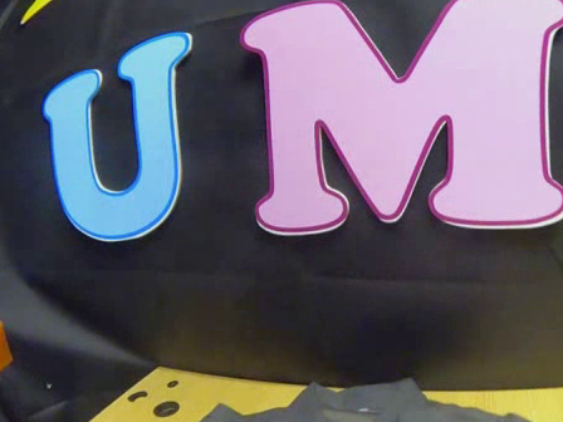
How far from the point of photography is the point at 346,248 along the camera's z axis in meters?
0.49

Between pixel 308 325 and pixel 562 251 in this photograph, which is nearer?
pixel 562 251

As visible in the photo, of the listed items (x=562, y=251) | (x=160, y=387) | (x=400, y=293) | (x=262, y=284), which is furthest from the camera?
(x=160, y=387)

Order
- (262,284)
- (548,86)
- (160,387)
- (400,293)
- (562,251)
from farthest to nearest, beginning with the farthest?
1. (160,387)
2. (262,284)
3. (400,293)
4. (562,251)
5. (548,86)

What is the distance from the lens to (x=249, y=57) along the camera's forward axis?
1.508ft

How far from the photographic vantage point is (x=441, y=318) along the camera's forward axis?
19.03 inches

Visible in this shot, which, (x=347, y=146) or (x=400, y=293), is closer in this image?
(x=347, y=146)

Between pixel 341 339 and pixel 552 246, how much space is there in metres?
0.34

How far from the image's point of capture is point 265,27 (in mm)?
437

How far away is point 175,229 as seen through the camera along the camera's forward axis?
1.908 feet

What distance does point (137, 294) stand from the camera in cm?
68.7

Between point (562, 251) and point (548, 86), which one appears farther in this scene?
point (562, 251)

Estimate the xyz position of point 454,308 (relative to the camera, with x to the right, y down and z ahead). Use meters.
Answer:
(0.218, 0.143, 0.469)

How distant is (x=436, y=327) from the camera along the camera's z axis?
0.49m

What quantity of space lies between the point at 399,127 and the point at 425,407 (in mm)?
442

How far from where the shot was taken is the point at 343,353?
1.892 ft

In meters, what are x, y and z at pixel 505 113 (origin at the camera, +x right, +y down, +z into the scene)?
(0.218, -0.122, 0.360)

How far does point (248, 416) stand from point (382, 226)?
0.42 metres

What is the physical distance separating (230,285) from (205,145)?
227 millimetres

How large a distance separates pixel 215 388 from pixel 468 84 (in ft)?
2.31

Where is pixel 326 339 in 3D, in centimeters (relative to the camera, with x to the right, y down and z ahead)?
(5.8, 21.4, 57.4)

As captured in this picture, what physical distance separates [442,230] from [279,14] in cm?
35.1

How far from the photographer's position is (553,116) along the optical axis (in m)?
0.34
